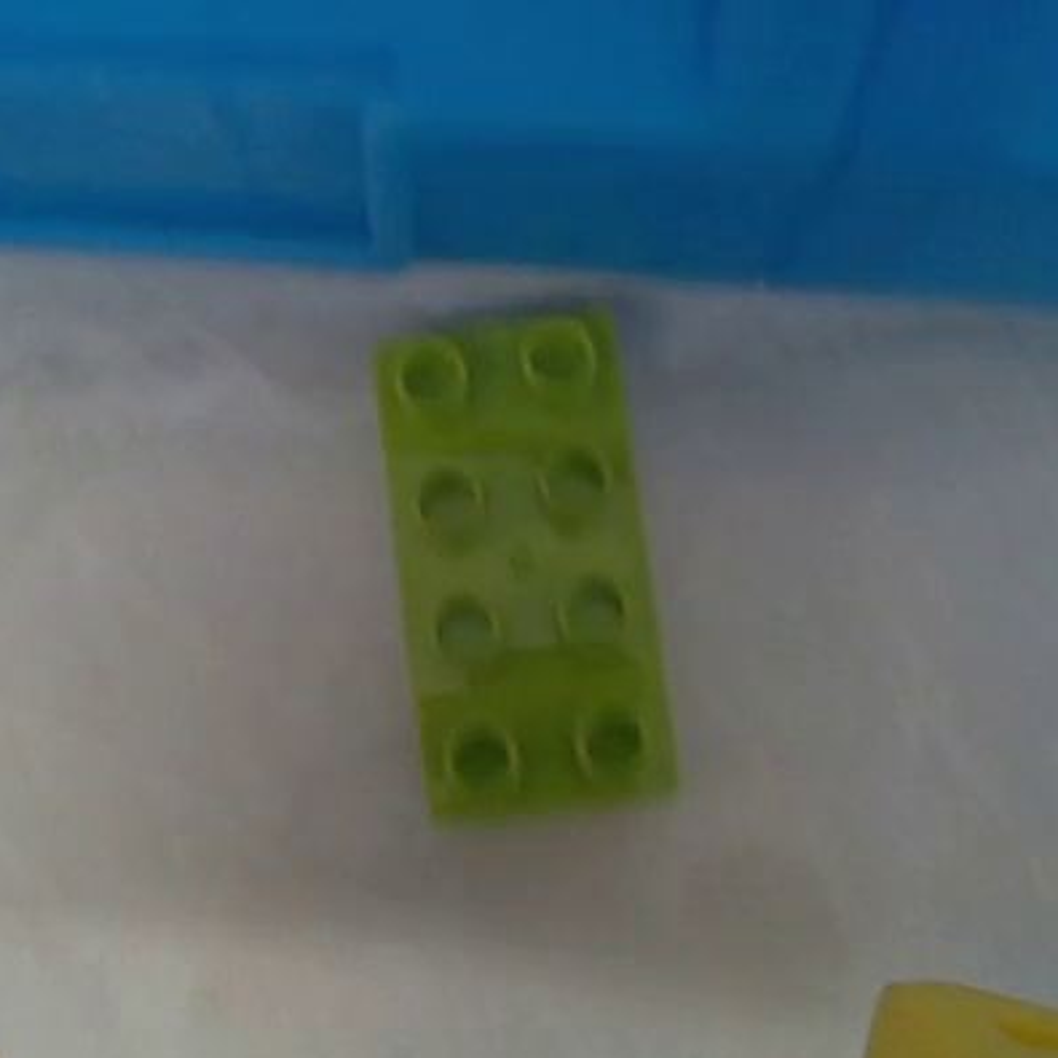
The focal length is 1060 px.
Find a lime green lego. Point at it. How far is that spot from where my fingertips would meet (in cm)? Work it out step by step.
Where the fingertips would meet: pixel (424, 1043), depth ≈ 9.3 cm
Lime green lego: pixel (531, 617), depth ≈ 13.3 cm
Forward = object depth − fingertip depth = 13.3 − 9.3 = 4.0 cm
Right of the fingertips ≈ 1.4 cm
Down from the fingertips ≈ -3.9 cm
Total distance = √(forward² + right² + down²) = √(4.0² + 1.4² + (-3.9)²) = 5.8 cm
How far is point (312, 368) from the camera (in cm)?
14.8
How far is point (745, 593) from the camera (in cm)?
13.9
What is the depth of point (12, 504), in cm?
15.1
